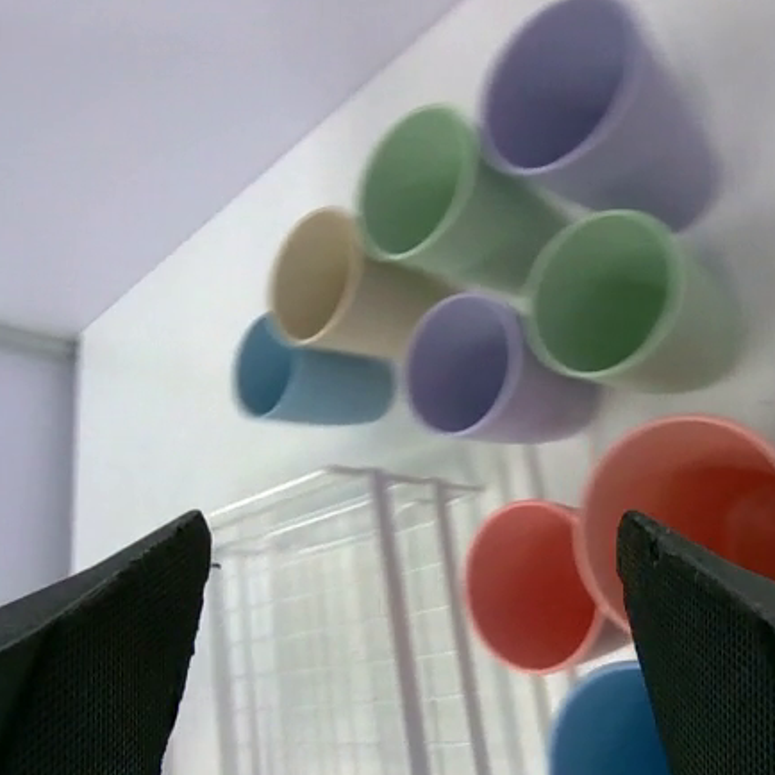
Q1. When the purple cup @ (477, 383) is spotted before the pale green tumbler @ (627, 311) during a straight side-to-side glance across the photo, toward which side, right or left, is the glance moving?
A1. Right.

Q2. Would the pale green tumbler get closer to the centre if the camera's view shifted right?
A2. Yes.

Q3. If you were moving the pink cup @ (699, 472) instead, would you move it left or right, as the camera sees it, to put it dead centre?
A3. Left.

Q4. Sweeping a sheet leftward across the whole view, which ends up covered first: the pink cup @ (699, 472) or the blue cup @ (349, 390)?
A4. The pink cup.

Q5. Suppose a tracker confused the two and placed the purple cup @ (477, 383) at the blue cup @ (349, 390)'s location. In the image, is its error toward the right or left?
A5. Left.

